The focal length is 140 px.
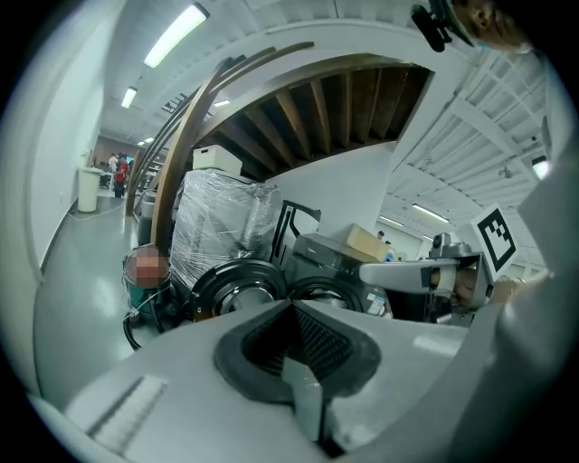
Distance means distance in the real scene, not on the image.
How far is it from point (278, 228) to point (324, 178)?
96.2cm

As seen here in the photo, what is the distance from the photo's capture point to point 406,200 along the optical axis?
2862 millimetres

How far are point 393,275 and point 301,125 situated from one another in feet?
5.177

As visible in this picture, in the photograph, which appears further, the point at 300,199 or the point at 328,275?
the point at 300,199

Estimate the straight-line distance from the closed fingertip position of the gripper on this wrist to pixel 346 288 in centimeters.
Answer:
65.4

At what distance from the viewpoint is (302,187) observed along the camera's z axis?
6.099 ft

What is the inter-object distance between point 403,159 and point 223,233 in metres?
2.443

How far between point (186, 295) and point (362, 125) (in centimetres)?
234.2

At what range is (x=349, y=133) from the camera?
1.458 m

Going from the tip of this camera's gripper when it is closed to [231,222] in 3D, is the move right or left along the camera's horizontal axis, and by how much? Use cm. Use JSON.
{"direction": "left", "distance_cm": 33.8}

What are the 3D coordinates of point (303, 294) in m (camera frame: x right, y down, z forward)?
(0.073, 0.355, 0.746)

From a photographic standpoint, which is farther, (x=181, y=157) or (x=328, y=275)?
(x=181, y=157)

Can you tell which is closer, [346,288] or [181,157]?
[346,288]

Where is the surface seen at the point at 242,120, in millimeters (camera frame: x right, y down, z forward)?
(-405, -953, 925)

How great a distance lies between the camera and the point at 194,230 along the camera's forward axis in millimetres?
722

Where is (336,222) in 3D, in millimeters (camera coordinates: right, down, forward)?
(621, -149, 1776)

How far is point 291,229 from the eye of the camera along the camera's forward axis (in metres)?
1.435

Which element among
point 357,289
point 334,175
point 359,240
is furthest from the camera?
point 334,175

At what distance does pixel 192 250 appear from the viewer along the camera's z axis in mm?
729

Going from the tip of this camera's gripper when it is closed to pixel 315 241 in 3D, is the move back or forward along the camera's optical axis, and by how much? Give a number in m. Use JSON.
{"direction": "forward", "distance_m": 0.605}

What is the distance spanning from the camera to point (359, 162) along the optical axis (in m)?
1.615

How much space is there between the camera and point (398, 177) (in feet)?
7.268

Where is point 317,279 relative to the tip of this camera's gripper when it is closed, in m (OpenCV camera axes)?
(0.133, 0.200, 0.595)

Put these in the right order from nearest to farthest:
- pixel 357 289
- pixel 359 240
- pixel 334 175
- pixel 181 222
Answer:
1. pixel 357 289
2. pixel 181 222
3. pixel 359 240
4. pixel 334 175

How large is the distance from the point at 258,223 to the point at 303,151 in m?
1.285

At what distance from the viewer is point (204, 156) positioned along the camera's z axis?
75.3cm

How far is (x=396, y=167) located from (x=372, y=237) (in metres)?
1.607
